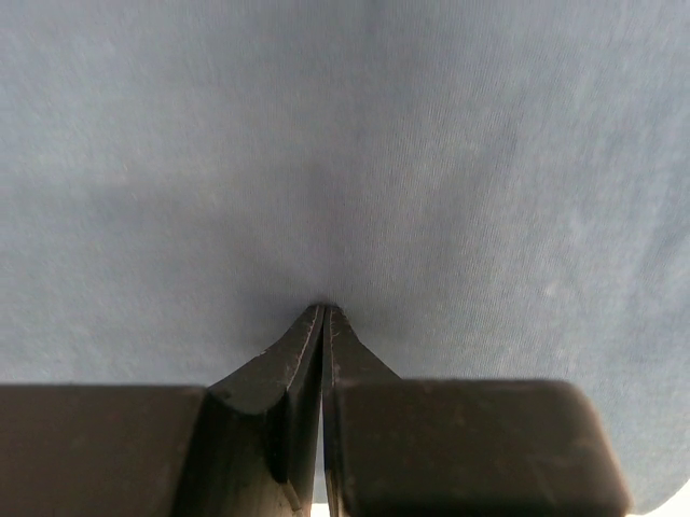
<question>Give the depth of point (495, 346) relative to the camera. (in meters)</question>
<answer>The camera is 0.16 m from point (495, 346).</answer>
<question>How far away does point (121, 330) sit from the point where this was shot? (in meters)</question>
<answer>0.16 m from the camera.</answer>
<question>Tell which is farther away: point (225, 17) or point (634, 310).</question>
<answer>Point (634, 310) sits farther back.</answer>
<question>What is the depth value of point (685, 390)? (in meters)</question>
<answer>Maybe 0.17 m.</answer>
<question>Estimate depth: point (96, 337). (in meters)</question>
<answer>0.16 m or so.</answer>
